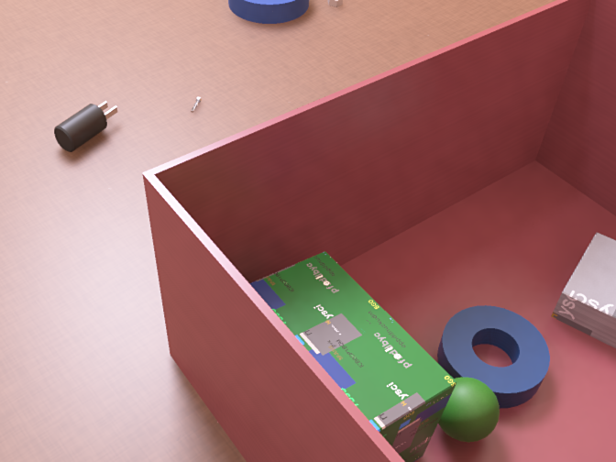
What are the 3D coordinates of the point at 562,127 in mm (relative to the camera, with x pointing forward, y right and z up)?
(631, 216, 88)

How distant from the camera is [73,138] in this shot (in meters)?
0.64

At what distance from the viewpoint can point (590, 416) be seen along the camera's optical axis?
489 mm

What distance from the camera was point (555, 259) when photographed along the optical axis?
58.7 centimetres

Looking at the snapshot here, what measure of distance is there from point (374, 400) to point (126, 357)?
0.645 feet

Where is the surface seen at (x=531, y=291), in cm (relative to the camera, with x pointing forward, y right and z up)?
(56.3, 16.9, -4.6)

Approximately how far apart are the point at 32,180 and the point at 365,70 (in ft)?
1.16

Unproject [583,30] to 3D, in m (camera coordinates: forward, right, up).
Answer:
(0.576, 0.213, 0.155)

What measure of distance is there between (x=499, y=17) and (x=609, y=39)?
1.016 ft

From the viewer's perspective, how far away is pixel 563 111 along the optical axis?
62.4 centimetres

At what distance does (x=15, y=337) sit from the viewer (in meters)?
0.51

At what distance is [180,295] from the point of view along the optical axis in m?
0.42

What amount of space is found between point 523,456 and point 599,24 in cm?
32.5

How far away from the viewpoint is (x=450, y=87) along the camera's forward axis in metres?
0.51

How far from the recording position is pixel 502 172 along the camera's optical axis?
2.120 ft

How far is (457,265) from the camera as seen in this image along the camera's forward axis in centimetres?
57.7

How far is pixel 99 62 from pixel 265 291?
1.397 ft
